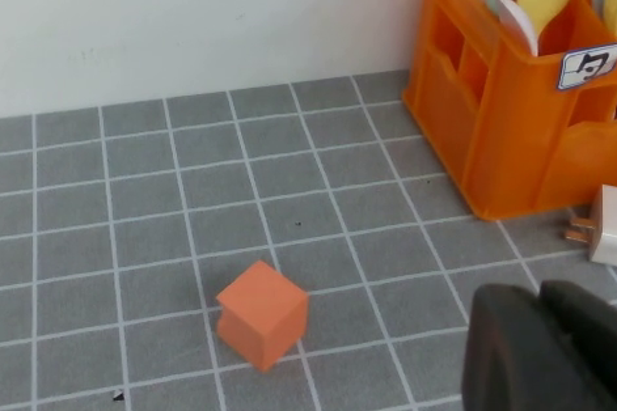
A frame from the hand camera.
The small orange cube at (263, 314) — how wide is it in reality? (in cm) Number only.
5.2
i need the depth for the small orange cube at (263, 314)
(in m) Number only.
0.427
